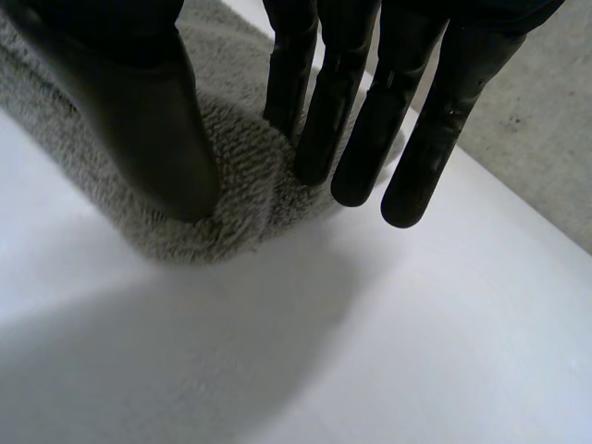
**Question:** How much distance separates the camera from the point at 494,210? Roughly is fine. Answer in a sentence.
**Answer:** The depth of the point at 494,210 is 453 millimeters.

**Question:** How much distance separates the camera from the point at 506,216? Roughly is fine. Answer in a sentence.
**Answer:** The depth of the point at 506,216 is 458 millimeters.

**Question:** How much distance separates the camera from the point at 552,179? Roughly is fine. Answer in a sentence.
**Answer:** The depth of the point at 552,179 is 516 millimeters.

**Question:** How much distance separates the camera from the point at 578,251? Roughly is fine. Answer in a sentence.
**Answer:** The depth of the point at 578,251 is 492 millimeters.

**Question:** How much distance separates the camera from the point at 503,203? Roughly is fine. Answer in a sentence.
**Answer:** The depth of the point at 503,203 is 486 millimeters.

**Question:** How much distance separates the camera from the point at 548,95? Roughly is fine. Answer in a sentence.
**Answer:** The depth of the point at 548,95 is 500 millimeters.

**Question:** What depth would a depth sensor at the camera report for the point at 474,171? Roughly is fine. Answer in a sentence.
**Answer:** The scene depth at the point at 474,171 is 525 millimeters.

